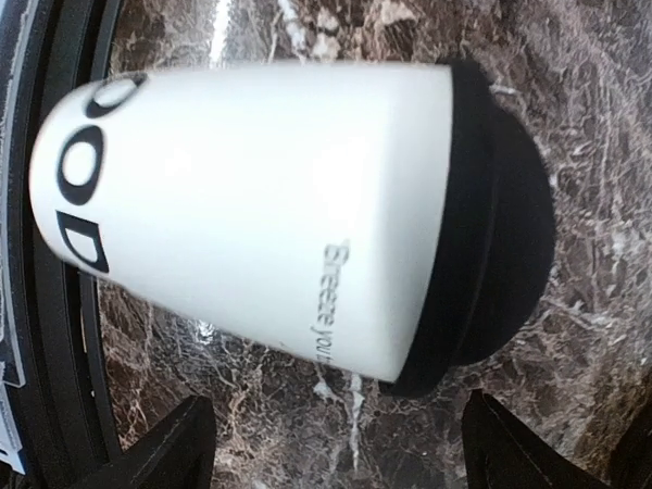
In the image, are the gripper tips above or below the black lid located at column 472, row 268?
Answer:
below
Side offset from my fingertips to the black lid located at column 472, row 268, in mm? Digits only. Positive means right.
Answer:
21
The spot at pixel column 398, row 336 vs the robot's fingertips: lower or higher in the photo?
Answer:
higher
